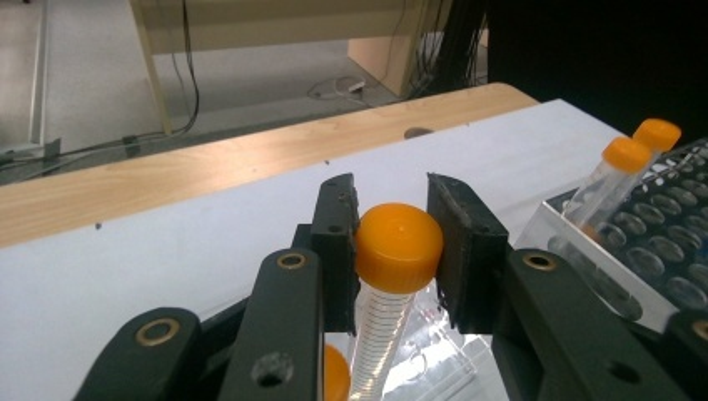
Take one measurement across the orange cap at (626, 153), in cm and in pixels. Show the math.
Physical span ≈ 1.7 cm
Edge pixels: (620, 168), (633, 141)
Span in the image = √((633 - 620)² + (168 - 141)²) = 30 px
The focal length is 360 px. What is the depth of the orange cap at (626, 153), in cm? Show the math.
Depth = focal length · physical span / span in the image = 360 · 1.7 / 30 = 20.4 cm
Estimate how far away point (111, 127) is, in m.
1.485
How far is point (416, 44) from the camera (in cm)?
170.9
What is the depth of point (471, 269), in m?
0.078
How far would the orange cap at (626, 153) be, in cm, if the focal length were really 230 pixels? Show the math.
Depth = focal length · physical span / span in the image = 230 · 1.7 / 30 = 13.0 cm
